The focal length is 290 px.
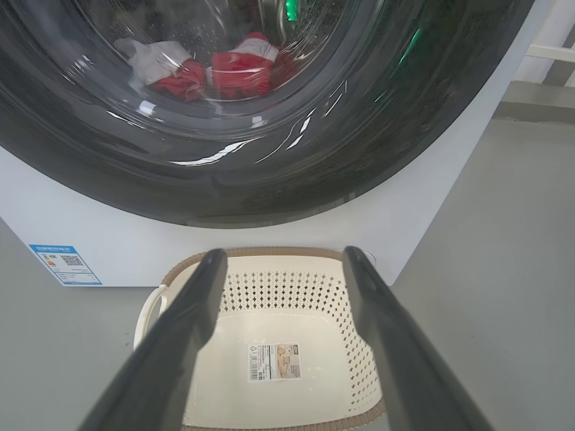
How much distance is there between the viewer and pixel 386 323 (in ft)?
0.229

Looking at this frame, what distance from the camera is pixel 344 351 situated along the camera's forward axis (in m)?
0.466

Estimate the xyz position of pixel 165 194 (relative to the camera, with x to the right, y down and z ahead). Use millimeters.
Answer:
(-132, -21, 315)

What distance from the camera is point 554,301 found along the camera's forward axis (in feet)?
1.902

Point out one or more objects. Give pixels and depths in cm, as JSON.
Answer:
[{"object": "clothes", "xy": [236, 72], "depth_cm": 35.0}]

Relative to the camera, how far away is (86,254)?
44.2 centimetres

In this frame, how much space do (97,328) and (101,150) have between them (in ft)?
1.160

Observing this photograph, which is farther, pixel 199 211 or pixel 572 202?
pixel 572 202

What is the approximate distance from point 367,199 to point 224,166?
0.189 metres

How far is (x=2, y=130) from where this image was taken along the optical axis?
259 mm

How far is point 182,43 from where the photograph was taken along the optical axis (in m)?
0.340

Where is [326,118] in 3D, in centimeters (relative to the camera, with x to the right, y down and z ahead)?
(3.7, -9.2, 28.3)

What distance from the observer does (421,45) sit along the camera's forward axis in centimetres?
23.3

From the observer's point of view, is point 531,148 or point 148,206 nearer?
point 148,206

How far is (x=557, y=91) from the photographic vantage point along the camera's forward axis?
133.1 cm

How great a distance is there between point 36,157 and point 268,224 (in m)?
0.243

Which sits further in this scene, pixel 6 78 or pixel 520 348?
pixel 520 348

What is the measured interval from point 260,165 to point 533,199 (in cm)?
89.9
